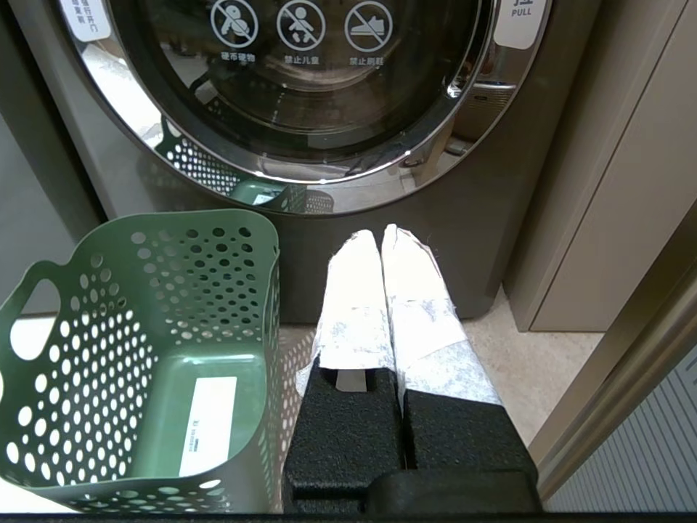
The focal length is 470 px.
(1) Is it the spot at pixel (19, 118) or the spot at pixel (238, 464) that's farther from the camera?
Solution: the spot at pixel (19, 118)
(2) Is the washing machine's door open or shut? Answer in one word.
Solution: Shut
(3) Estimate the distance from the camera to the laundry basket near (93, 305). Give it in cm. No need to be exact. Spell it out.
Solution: sixty-four centimetres
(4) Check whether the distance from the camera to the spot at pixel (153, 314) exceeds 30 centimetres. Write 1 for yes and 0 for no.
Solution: 1
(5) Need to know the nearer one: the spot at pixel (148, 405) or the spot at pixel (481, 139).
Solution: the spot at pixel (481, 139)
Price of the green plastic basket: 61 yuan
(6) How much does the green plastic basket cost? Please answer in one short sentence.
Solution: The green plastic basket costs 61 yuan.
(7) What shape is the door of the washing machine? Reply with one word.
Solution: Round
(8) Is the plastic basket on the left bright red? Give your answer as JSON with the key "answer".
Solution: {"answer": "no"}
